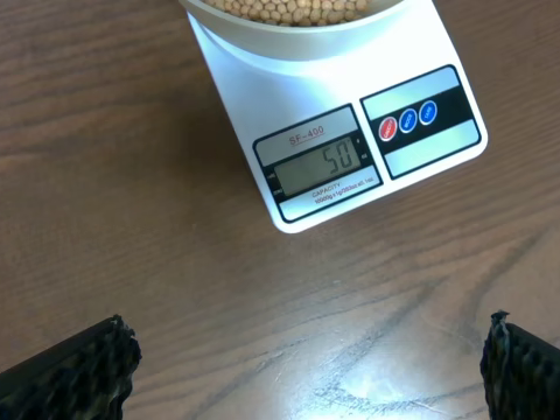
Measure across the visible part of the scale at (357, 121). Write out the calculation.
Real size ≈ 14.9 cm
Edge pixels: (235, 128), (449, 39)
Apparent size = √((449 - 235)² + (128 - 39)²) = 232 px
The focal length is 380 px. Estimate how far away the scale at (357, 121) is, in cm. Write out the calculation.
Distance from the camera = focal length × real size / apparent size = 380 × 14.9 / 232 = 24.4 cm
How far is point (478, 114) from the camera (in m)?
0.244
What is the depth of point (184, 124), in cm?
25.0
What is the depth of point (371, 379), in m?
0.241
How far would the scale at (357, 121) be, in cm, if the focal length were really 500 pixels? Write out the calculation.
Distance from the camera = focal length × real size / apparent size = 500 × 14.9 / 232 = 32.1 cm
